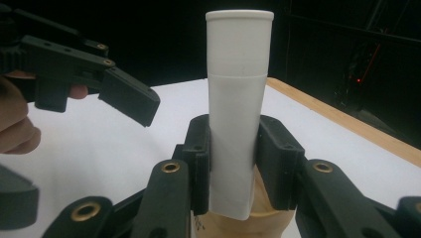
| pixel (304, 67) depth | 138.0 centimetres. |
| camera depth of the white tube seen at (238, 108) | 8.1 centimetres. |
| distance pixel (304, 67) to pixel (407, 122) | 84.5 centimetres. |
